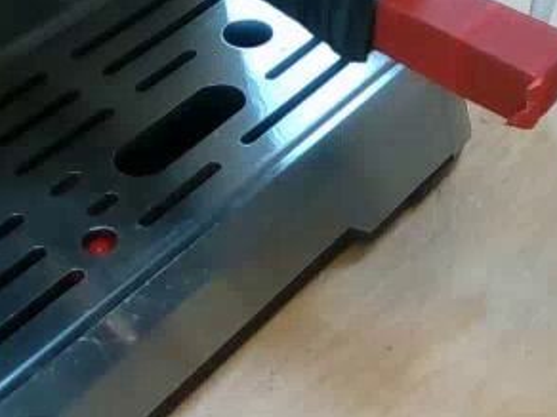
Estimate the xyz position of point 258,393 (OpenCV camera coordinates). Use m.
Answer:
(-0.007, 0.062, 0.387)

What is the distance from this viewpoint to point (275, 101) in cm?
40.8

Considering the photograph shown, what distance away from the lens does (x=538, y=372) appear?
0.39 metres

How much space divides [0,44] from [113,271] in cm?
11.7

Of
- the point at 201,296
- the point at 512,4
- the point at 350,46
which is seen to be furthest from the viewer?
the point at 512,4

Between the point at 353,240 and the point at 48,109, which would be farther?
the point at 353,240

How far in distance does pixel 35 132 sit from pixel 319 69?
10.1cm

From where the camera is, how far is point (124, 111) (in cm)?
40.6

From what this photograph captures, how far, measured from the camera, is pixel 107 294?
1.133 feet

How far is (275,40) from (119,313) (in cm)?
13.8

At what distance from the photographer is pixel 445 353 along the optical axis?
397mm

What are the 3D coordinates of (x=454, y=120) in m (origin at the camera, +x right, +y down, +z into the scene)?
(0.068, -0.034, 0.441)

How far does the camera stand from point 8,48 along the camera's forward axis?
0.43m

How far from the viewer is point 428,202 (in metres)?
0.45

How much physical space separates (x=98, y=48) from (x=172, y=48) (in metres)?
0.03

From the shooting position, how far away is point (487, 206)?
45.1cm

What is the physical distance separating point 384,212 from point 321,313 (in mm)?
44

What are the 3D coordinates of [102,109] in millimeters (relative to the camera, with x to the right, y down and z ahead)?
(-60, -34, 408)

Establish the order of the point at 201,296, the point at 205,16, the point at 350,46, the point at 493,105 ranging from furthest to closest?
the point at 205,16, the point at 201,296, the point at 350,46, the point at 493,105

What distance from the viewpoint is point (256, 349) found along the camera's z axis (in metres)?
0.40

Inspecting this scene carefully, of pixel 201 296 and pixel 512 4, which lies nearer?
pixel 201 296

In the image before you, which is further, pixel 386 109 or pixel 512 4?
pixel 512 4

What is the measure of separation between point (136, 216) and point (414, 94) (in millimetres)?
115
